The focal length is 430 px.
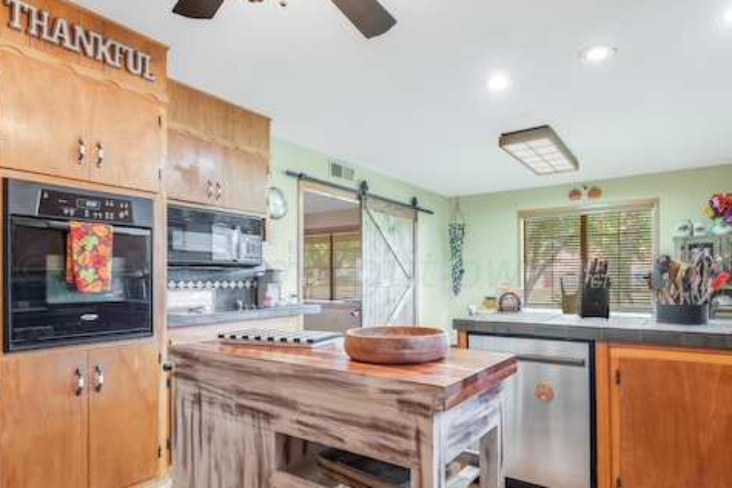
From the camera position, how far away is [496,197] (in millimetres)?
6150

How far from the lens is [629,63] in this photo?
247cm

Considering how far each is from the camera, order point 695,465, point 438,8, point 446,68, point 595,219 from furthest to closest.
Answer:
1. point 595,219
2. point 446,68
3. point 438,8
4. point 695,465

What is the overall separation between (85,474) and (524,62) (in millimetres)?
3222

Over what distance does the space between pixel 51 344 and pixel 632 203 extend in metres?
5.63

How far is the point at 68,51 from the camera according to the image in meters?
2.29

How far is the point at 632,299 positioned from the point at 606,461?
3.91 metres

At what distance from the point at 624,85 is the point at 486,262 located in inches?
145

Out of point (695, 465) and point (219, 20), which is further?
point (219, 20)

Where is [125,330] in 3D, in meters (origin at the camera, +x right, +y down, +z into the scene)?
(-1.26, 0.47, 2.40)

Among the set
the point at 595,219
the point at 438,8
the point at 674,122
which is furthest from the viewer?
the point at 595,219

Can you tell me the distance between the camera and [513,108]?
319cm

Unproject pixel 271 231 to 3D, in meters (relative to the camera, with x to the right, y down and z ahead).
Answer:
(-0.80, -0.09, 3.89)

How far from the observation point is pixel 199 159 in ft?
10.5

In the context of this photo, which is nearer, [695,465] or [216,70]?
[695,465]

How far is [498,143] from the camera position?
154 inches

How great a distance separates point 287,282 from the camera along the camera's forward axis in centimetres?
402

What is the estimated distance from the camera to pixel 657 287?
6.53 feet

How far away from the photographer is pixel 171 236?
3.04 metres

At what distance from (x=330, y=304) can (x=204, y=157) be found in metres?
2.84

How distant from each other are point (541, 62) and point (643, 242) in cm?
363

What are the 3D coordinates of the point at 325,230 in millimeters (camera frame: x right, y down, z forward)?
(-597, -196, 6919)

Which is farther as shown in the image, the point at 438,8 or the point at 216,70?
the point at 216,70
